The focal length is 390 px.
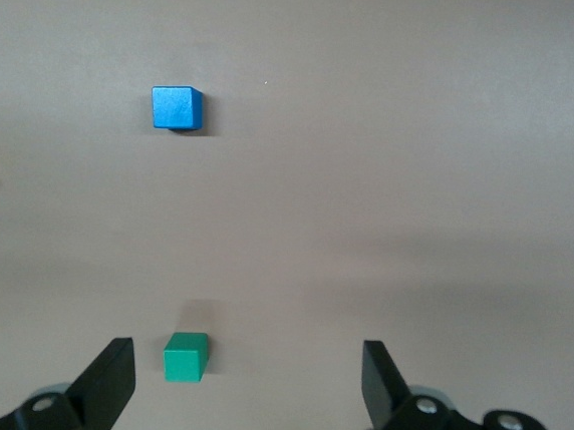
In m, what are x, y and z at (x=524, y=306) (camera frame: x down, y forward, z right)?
(0.131, 0.561, 0.340)

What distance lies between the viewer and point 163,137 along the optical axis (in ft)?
1.71

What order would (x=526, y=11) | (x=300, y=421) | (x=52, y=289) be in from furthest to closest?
1. (x=300, y=421)
2. (x=52, y=289)
3. (x=526, y=11)

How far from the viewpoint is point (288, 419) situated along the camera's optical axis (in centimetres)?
60.3

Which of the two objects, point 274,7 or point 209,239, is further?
point 209,239

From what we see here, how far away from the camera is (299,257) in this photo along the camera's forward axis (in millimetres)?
550

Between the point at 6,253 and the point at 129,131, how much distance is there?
0.857 feet

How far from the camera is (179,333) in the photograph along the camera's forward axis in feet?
1.88

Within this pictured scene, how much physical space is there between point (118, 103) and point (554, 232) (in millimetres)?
619

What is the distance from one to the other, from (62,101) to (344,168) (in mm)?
391

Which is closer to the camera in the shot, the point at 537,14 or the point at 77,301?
the point at 537,14

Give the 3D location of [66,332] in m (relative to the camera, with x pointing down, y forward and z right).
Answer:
(0.177, 0.577, -0.332)

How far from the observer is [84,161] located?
0.53 metres

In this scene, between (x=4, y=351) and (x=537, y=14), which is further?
(x=4, y=351)

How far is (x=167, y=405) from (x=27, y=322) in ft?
0.81

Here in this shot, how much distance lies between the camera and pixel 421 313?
22.24 inches

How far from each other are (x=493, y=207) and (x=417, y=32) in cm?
25.4

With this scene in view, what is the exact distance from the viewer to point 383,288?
55.8cm

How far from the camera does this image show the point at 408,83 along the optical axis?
0.50 meters

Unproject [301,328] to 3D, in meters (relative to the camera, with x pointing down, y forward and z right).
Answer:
(0.166, 0.572, 0.021)

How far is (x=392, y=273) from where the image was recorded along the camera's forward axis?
554mm

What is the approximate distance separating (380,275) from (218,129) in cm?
30.3

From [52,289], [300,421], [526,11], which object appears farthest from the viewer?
[300,421]
